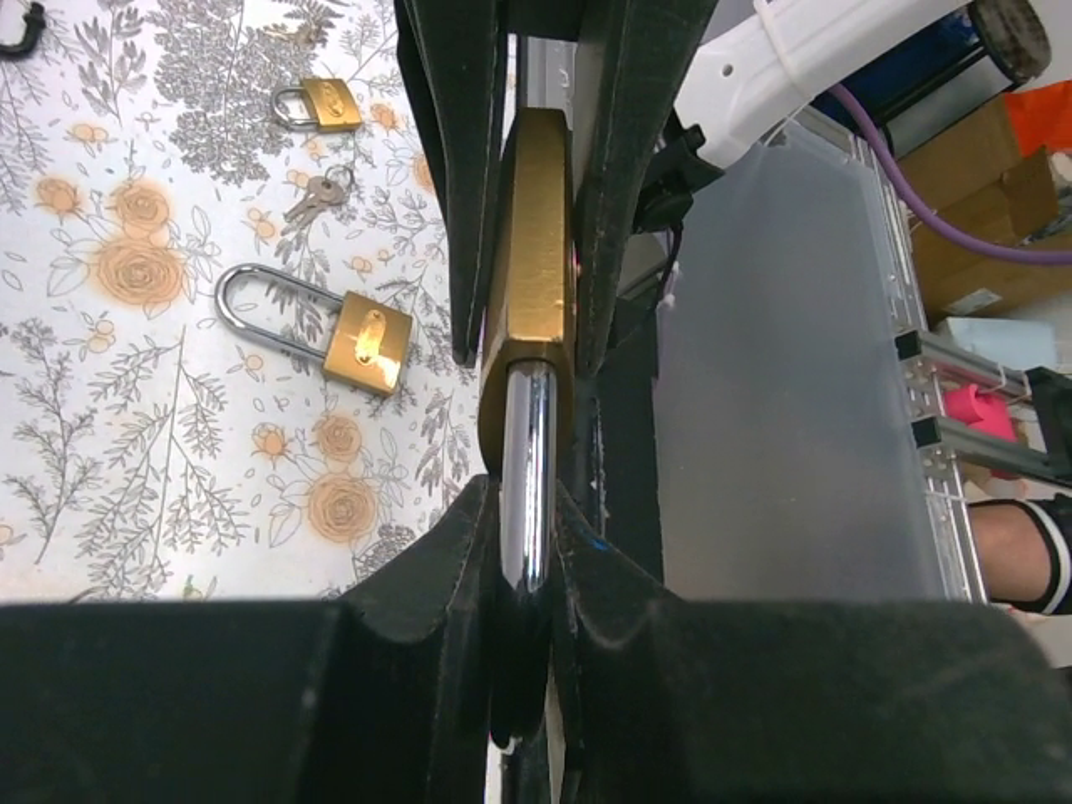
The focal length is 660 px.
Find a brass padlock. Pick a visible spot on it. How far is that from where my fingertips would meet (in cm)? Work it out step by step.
Where the fingertips would meet: pixel (516, 487), depth ≈ 14.9 cm
Brass padlock: pixel (371, 339), depth ≈ 40.3 cm
Forward = object depth − fingertip depth = 40.3 − 14.9 = 25.4 cm
Right of the fingertips ≈ -9.2 cm
Down from the fingertips ≈ -6.0 cm
Straight-line distance = √(forward² + right² + down²) = √(25.4² + (-9.2)² + (-6.0)²) = 27.7 cm
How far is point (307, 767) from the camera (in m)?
0.03
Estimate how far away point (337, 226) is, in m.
0.43
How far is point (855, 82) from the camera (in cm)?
233.0
